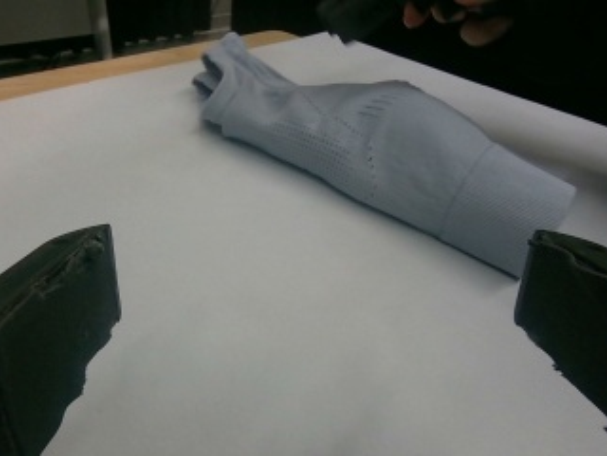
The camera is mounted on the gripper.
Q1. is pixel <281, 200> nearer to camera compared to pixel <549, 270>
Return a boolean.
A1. false

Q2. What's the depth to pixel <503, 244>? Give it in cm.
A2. 24.8cm

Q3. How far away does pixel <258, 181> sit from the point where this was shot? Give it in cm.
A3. 29.6cm

